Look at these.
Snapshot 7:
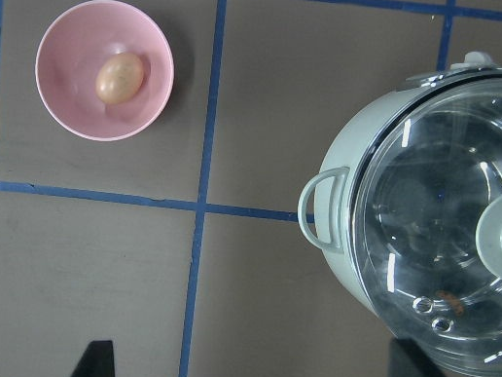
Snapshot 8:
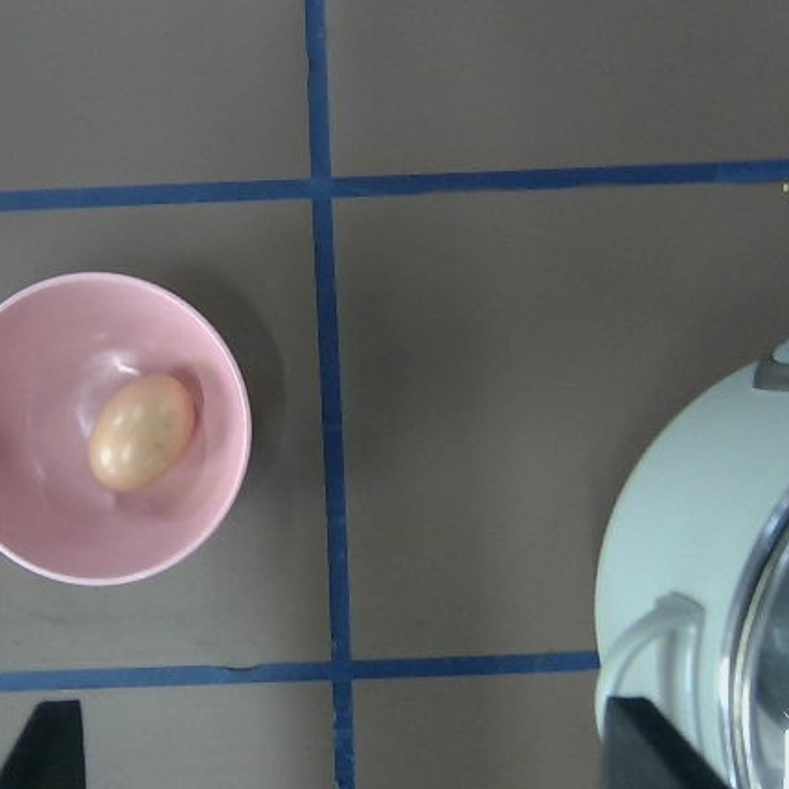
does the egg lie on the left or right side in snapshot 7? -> left
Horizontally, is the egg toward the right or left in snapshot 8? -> left
